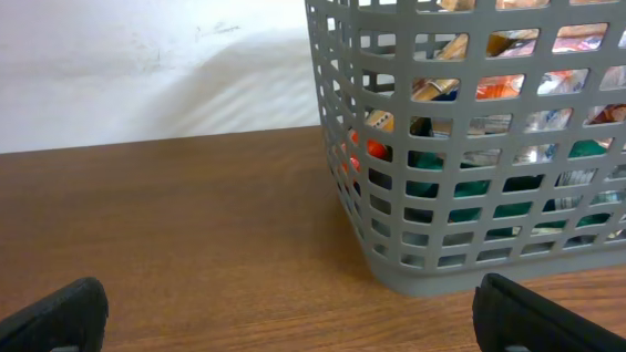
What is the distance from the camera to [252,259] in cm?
35.7

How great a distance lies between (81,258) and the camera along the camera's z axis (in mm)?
363

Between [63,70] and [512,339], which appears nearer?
[512,339]

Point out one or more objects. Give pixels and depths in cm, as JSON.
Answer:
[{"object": "white wall", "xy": [113, 47], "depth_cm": 53.1}]

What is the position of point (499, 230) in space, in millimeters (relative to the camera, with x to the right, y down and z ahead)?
(142, 42, 279)

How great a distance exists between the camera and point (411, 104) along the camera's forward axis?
201mm

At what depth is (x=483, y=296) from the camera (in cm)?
9.8

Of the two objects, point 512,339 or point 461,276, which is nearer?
point 512,339

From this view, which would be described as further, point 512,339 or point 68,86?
point 68,86

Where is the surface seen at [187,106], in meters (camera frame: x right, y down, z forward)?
(-0.210, -0.116, 0.594)

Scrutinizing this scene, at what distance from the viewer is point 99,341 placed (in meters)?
0.09

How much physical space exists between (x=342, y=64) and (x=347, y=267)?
0.635 feet

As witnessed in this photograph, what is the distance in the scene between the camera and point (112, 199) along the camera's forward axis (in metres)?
0.46

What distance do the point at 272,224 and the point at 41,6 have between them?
1.511ft

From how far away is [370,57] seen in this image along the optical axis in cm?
20.3

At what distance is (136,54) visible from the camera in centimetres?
54.2

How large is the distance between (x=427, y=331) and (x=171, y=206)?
1.047ft

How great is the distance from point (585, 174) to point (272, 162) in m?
0.38
